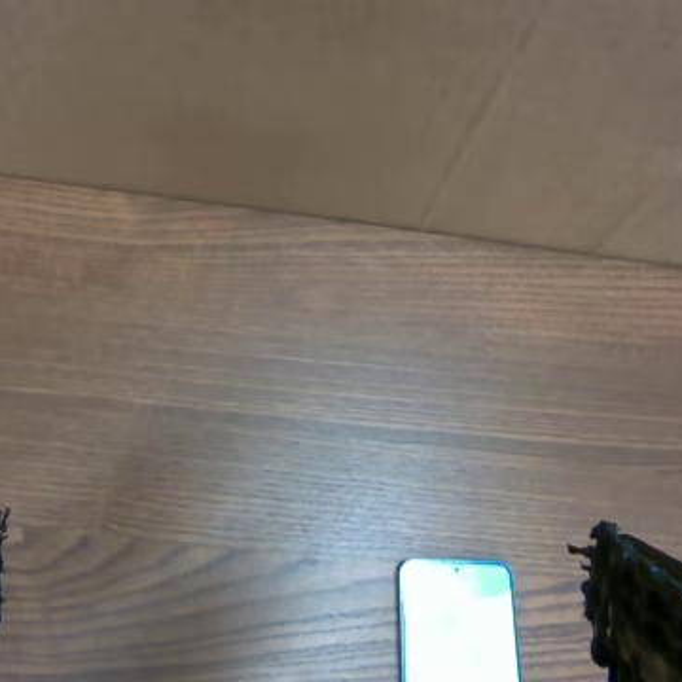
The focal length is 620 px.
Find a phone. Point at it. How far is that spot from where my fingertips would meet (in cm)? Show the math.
Where the fingertips would meet: pixel (295, 560), depth ~ 9.5 cm
Phone: pixel (457, 590), depth ~ 39.6 cm
Forward = object depth - fingertip depth = 39.6 - 9.5 = 30.1 cm
Right of the fingertips ~ 10.2 cm
Down from the fingertips ~ 12.6 cm
Total distance = sqrt(forward**2 + right**2 + down**2) = sqrt(30.1**2 + 10.2**2 + 12.6**2) = 34.2 cm
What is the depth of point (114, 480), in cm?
40.5
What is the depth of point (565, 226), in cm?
47.8
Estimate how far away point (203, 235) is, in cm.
47.5
